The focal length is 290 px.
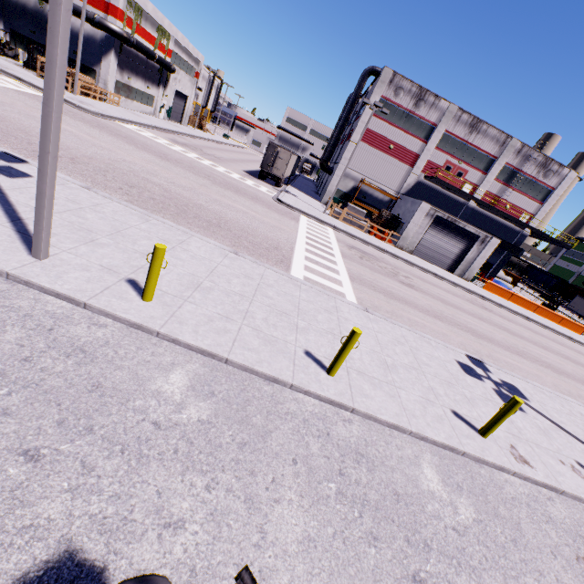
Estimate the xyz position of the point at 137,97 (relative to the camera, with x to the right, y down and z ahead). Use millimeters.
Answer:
(-19648, -24748, 37094)

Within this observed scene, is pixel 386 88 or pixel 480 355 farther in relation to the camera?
pixel 386 88

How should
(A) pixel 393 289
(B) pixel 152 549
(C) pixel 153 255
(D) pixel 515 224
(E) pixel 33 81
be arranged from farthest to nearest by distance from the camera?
(D) pixel 515 224 > (E) pixel 33 81 > (A) pixel 393 289 > (C) pixel 153 255 > (B) pixel 152 549

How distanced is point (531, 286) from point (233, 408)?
264ft

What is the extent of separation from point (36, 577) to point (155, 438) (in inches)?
57.3

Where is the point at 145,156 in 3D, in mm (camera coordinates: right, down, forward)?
(-9028, -8353, 18000)

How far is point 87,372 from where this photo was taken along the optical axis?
13.4 ft

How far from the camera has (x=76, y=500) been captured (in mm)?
2883

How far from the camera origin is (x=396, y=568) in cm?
360

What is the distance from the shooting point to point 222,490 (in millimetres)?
3521

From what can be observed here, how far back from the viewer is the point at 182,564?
111 inches

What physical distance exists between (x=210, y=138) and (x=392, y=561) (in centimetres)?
5803

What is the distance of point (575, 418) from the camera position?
10.1 m

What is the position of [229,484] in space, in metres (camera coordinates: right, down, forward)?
(-0.77, 2.39, 3.61)

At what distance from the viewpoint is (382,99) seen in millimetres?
31500

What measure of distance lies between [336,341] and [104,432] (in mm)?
5304

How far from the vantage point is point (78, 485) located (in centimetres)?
299

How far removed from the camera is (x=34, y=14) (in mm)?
29312

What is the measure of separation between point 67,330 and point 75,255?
225 centimetres

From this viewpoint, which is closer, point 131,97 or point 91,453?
point 91,453

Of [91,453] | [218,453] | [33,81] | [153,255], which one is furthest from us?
[33,81]

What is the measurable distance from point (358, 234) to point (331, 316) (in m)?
18.7

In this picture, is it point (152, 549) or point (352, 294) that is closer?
point (152, 549)
